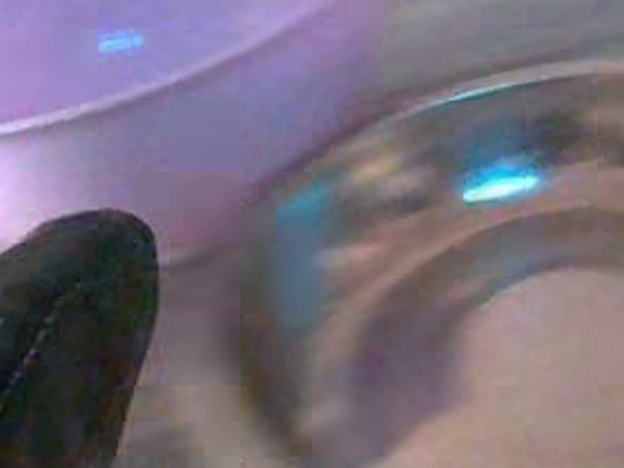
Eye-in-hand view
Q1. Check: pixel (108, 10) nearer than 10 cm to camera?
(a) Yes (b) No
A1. b

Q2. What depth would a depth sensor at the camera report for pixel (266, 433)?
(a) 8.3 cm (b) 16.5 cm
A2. b

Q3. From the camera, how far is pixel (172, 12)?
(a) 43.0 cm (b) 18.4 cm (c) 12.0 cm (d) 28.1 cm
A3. d

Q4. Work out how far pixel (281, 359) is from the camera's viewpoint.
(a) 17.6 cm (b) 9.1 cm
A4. a

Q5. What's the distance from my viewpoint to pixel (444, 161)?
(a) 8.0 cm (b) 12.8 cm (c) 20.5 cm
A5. c

